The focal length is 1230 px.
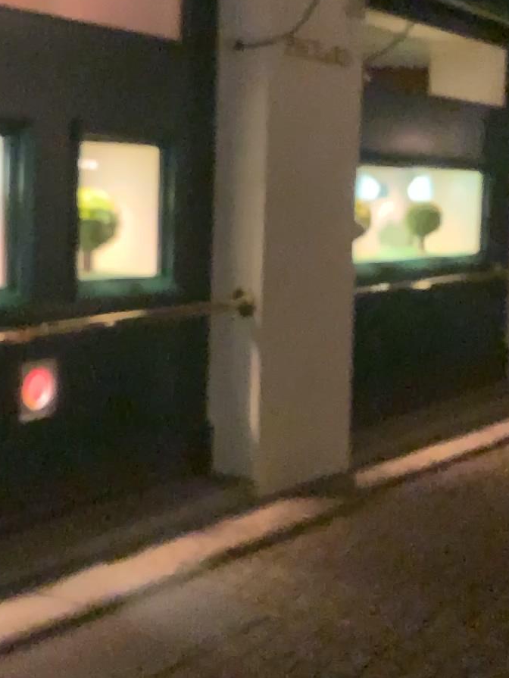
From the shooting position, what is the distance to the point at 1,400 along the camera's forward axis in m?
5.05

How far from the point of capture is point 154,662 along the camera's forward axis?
407 centimetres

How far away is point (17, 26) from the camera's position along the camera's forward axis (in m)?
4.90

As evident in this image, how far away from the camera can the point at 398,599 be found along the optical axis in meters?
4.80
